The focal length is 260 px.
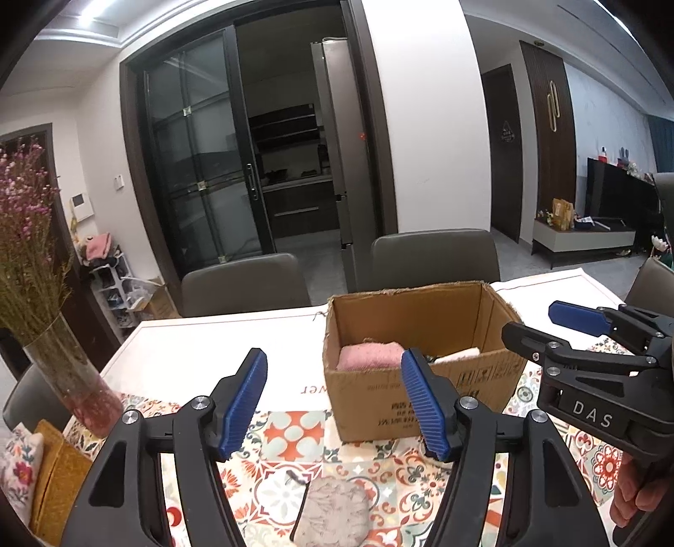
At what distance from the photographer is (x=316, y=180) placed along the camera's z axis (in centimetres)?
297.6

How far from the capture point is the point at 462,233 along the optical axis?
2.097ft

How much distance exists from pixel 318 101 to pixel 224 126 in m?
2.07

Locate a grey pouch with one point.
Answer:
(333,513)

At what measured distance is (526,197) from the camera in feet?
6.78

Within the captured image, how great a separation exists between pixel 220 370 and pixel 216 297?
26.2 cm

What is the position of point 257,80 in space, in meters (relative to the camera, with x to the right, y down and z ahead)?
(-0.986, -2.647, 2.433)

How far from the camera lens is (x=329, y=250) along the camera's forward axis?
2.92m

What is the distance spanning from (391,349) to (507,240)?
3.02 meters

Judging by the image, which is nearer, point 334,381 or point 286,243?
point 334,381

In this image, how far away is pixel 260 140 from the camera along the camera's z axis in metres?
2.94

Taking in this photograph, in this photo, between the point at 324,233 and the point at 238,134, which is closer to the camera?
the point at 238,134

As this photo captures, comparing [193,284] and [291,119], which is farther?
[291,119]

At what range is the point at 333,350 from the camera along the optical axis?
30.3 cm

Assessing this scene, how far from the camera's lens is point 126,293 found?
4.504 feet

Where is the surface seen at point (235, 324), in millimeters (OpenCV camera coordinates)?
(-242, 94, 603)

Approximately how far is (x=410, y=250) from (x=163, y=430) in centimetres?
65.7

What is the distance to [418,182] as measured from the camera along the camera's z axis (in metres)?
1.23
